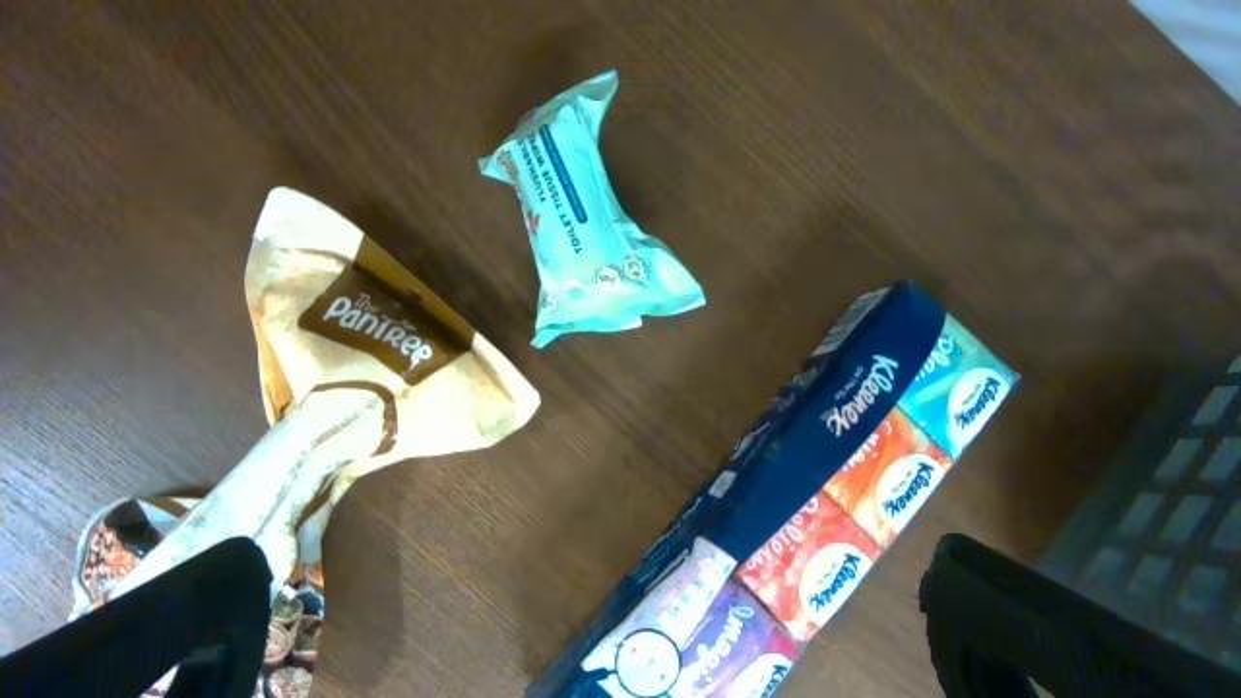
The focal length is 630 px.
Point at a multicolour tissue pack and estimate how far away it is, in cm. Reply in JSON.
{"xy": [747, 574], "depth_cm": 26.7}
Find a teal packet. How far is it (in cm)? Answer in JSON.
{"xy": [613, 278], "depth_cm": 28.4}
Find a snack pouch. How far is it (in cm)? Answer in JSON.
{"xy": [390, 384], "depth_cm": 27.1}
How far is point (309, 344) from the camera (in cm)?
26.8
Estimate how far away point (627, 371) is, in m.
0.329
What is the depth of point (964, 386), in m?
0.292
